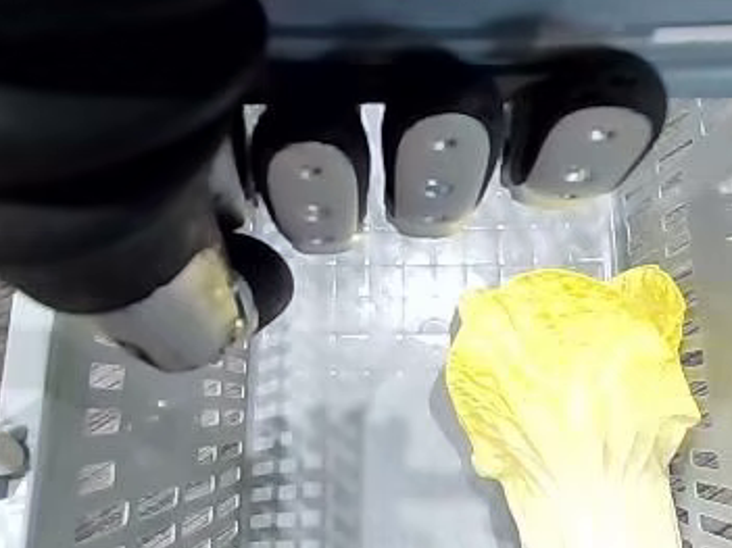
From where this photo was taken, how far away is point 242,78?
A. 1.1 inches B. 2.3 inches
B. 2.3 inches
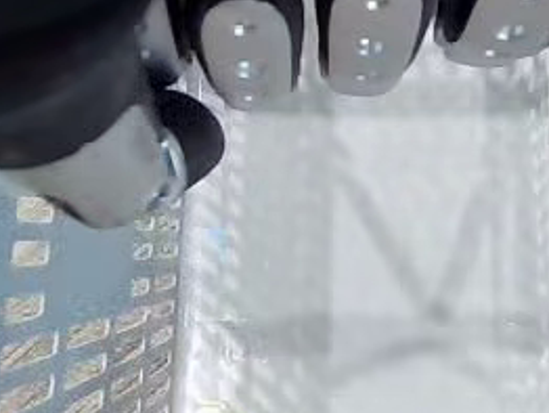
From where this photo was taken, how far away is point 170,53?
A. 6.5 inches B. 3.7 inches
B. 3.7 inches
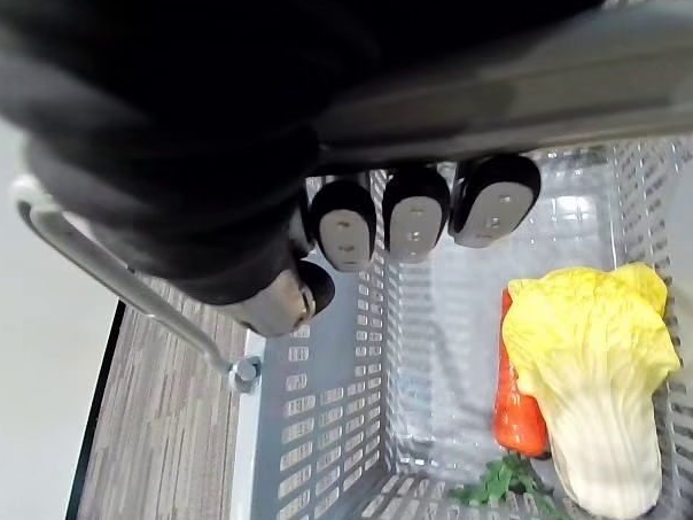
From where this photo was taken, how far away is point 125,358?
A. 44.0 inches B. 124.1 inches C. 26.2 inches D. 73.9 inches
A. 44.0 inches
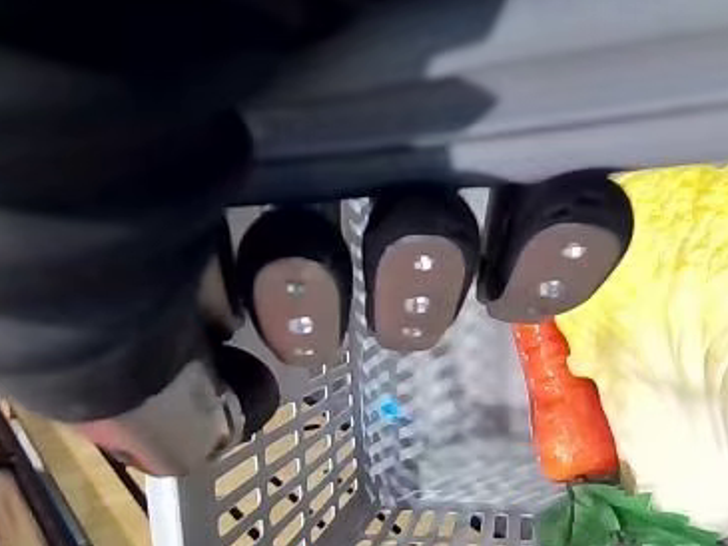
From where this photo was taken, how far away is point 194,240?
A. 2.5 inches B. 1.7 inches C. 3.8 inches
A. 2.5 inches
